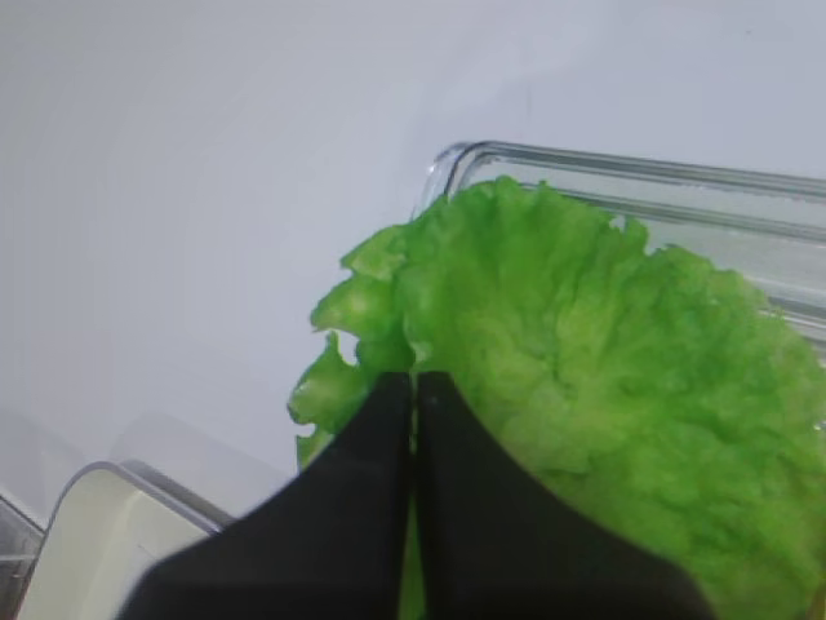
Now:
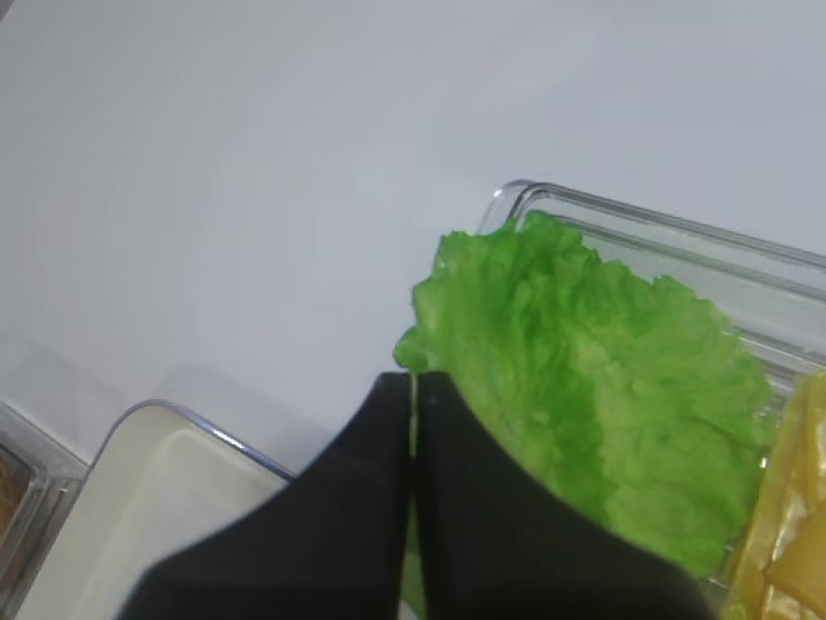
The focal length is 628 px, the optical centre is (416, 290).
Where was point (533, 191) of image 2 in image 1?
[475, 156]
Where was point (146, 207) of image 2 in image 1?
[93, 238]
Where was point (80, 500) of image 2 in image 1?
[34, 580]
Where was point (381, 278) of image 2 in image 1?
hidden
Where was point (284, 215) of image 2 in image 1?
[231, 226]
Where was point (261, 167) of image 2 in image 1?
[204, 175]
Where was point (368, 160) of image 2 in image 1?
[315, 150]
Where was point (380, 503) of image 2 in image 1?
on the gripper
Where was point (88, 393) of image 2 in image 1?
[48, 453]
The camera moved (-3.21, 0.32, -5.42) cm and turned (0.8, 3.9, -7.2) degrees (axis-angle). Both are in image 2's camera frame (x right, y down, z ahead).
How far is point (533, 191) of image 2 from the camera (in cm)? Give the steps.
In image 1: (475, 156)
Lens distortion: small
With the camera's turn undone = (475, 156) rotated by (-0.8, -3.9, 7.2) degrees = (448, 171)
Shift in x = 448 - 533 = -85 px
Pixels from centre = 448 - 416 = 32 px
Depth = (focal length × move right - pixels from centre × move ahead) / shift = (628 × (-3.21) - 32 × (-5.42)) / (-85) = (-2015.88 - (-173.44)) / (-85) = -1842.44 / (-85) = 21.7 cm
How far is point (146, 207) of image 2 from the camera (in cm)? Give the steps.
In image 1: (93, 238)
Lens distortion: small
With the camera's turn undone = (93, 238) rotated by (-0.8, -3.9, 7.2) degrees = (47, 201)
Shift in x = 47 - 146 = -99 px
Pixels from centre = 47 - 416 = -369 px
Depth = (focal length × move right - pixels from centre × move ahead) / shift = (628 × (-3.21) - (-369) × (-5.42)) / (-99) = (-2015.88 - 1999.98) / (-99) = -4015.86 / (-99) = 40.6 cm
